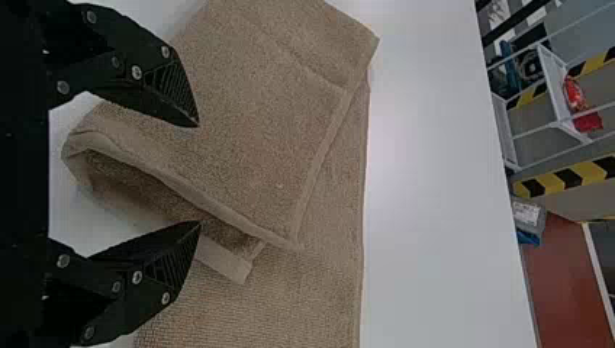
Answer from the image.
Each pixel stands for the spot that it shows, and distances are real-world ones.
distance from the spot at pixel (344, 63) to the spot at pixel (512, 132)? Answer in a sentence.
=> That's roughly 2.283 metres.
What depth would a depth sensor at the camera report for the spot at pixel (547, 176)? Tell me briefly.
=> Roughly 1.885 metres from the viewpoint.
Let me know the depth of the spot at pixel (431, 263). Answer in a sentence.
=> It's roughly 0.337 metres from the lens.
How far from the camera would you say the spot at pixel (538, 202) is? Tell me briefly.
=> Close to 2.070 metres.
Say which is more distant from the camera: the spot at pixel (344, 63) or the spot at pixel (512, 132). Tell me briefly.
=> The spot at pixel (512, 132).
How far is the spot at pixel (129, 234) from where the picture was taken? Tell me briefly.
=> 0.212 metres.
Check whether the distance from the camera to the spot at pixel (430, 19) exceeds 0.26 metres. True or false?
=> True
